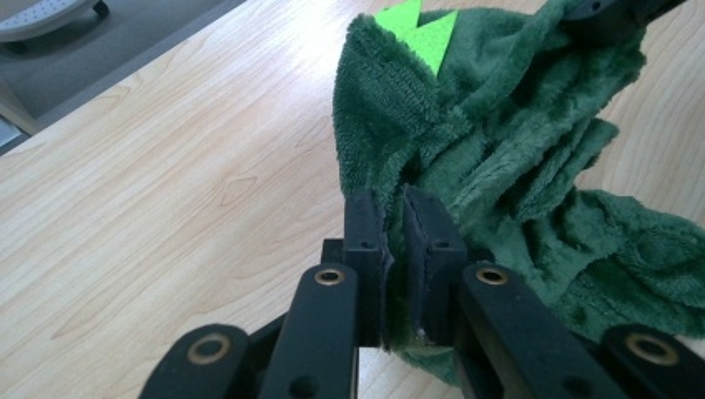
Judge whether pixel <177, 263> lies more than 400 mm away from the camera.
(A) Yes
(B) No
B
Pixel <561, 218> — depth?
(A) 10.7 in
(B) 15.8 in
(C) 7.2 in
C
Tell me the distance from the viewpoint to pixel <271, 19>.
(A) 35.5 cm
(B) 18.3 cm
A
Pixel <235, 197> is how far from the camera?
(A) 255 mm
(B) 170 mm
A
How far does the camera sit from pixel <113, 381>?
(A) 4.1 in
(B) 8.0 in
B
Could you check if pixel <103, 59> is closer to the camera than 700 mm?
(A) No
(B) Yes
A
